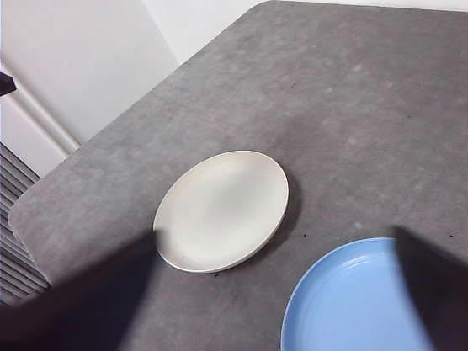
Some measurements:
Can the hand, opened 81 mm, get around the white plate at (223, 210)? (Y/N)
N
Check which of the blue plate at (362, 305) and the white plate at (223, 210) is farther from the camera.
the white plate
